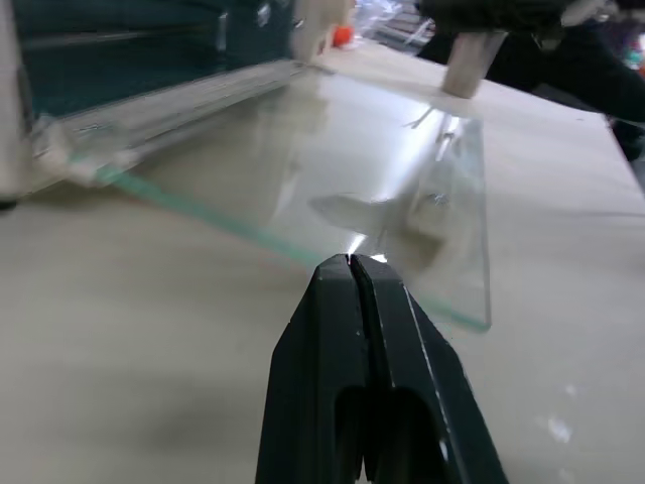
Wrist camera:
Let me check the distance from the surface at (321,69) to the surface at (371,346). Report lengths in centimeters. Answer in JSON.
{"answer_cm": 43.6}
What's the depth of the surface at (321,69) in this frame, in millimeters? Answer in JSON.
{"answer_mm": 445}
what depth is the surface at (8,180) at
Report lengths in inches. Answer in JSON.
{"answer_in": 5.6}
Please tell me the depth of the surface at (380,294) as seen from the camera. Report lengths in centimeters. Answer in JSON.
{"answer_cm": 7.1}
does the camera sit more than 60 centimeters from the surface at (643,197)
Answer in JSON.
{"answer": false}
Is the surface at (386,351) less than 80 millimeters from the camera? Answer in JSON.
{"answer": true}
